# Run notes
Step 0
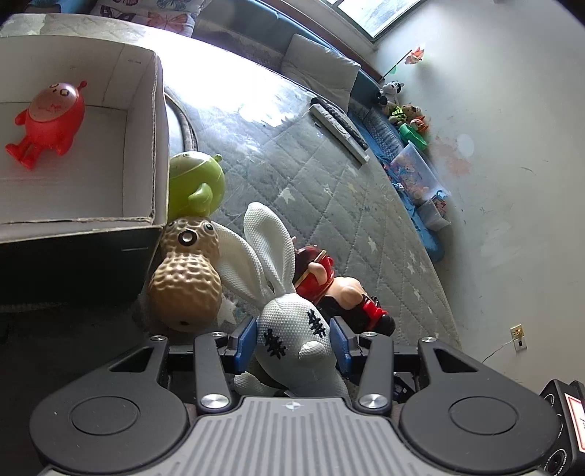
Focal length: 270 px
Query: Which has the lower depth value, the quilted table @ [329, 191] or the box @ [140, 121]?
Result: the box
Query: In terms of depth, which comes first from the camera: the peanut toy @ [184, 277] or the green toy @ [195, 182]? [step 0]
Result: the peanut toy
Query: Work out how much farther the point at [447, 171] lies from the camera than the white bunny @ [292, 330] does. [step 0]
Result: approximately 164.9 cm
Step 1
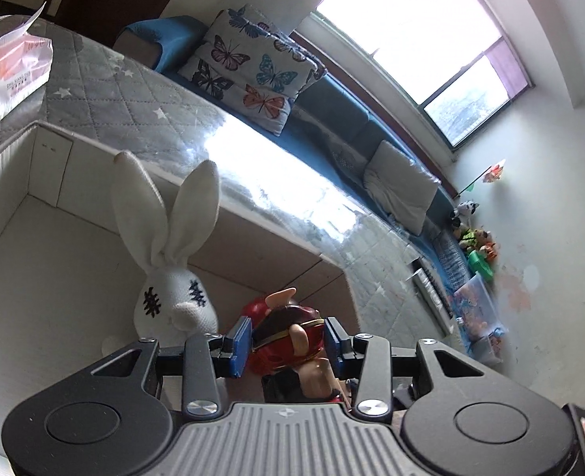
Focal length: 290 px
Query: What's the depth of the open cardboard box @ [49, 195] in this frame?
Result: approximately 15.6 cm
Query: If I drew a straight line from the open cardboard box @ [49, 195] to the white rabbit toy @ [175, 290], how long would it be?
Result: approximately 12.7 cm
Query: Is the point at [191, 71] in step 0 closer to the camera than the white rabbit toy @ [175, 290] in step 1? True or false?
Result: false
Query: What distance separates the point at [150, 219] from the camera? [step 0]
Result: approximately 9.5 cm
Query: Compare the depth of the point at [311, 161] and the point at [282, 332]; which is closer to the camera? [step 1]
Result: the point at [282, 332]
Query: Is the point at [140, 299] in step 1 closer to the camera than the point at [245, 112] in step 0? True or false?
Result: true
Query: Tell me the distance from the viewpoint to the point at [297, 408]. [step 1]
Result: approximately 6.0 cm
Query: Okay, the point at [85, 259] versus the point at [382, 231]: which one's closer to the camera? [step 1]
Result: the point at [85, 259]
